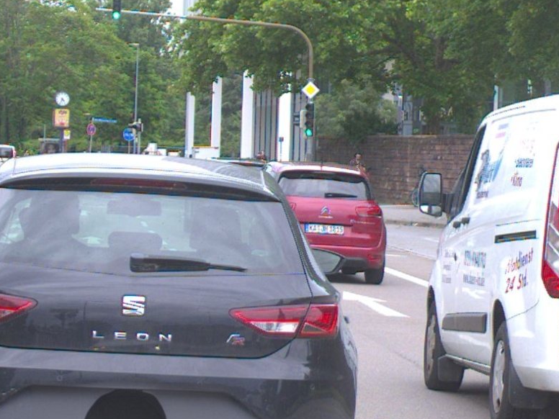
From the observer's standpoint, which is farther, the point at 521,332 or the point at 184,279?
the point at 521,332

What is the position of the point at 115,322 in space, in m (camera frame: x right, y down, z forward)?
(-0.55, 0.38, 8.30)

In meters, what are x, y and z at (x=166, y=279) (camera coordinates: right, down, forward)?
(-0.38, 0.24, 8.43)

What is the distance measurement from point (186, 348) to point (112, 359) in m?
0.25

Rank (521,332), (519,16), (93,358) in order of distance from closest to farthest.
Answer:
(93,358) → (521,332) → (519,16)

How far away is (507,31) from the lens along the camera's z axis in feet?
215

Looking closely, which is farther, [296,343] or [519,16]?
[519,16]

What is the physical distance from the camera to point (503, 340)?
1479 cm

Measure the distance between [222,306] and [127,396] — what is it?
44 centimetres

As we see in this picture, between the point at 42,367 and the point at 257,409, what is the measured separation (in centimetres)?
74

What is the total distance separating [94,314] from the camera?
840 cm

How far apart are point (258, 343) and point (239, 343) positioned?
0.35 feet

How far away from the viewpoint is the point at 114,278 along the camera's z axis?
8.47 m

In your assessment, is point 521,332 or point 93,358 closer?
point 93,358

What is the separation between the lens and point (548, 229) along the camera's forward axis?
13.5 meters

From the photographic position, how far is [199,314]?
27.3 feet

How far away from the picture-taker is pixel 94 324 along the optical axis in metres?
8.39

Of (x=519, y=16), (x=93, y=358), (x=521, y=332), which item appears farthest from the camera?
(x=519, y=16)

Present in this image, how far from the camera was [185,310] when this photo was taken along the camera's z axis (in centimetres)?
840

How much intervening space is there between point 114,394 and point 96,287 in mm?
394

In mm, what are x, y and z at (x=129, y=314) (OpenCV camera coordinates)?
(-509, 355, 8398)

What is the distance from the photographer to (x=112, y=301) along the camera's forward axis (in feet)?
27.5

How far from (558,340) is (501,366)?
1.98m
